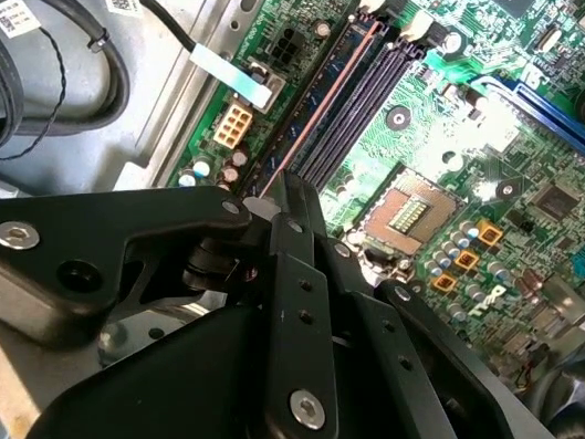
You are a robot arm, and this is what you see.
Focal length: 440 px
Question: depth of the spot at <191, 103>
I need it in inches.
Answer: 8.1 inches

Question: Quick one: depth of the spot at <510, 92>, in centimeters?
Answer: 19.2 centimeters

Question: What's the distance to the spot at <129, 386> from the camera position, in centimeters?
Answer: 6.1 centimeters

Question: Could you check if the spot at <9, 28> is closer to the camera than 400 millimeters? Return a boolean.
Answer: true

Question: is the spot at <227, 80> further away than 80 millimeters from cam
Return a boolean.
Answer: true

